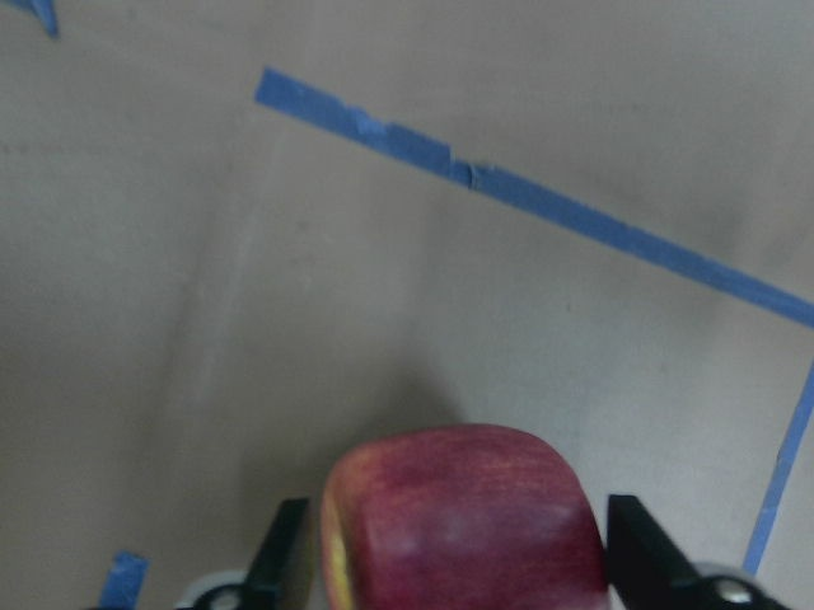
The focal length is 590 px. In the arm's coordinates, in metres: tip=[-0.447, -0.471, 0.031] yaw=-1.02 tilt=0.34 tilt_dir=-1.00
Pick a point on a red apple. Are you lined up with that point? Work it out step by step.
Red apple: at (467, 517)
Spot straight below the gripper: (456, 518)
Gap right in the image ≈ -0.008 m
Gap up in the image ≈ 0.012 m
Image right, in the arm's axes = (cos(yaw), sin(yaw)) = (cos(-1.02), sin(-1.02)) = (0.523, -0.852)
Image up, in the arm's axes = (-sin(yaw), cos(yaw)) = (0.852, 0.523)
Move = gap right · image right + gap up · image up = -0.008 · (0.523, -0.852) + 0.012 · (0.852, 0.523) = (0.006, 0.013) m
New position = tip + move = (-0.447, -0.471) + (0.006, 0.013) = (-0.441, -0.458) m
Length of the move = √(0.006² + 0.013²) = 0.014 m
Lined up (within 0.02 m)? 0.014 < 0.02, so yes
